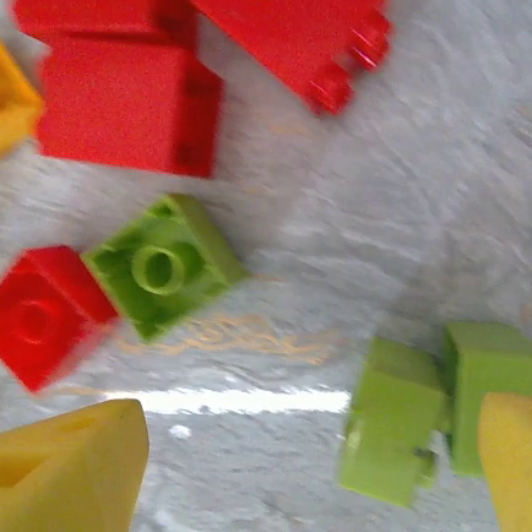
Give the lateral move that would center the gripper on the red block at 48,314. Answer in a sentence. It's 3.1 in left.
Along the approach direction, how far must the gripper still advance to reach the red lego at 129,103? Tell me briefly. Around 2.2 in forward.
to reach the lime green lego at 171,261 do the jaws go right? No
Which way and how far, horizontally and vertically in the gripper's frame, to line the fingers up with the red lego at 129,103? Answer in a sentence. Go 1.8 in left and 2.0 in up.
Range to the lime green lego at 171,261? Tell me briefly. Somewhere near 5.7 in.
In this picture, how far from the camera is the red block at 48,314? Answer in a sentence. That's 5.6 in.
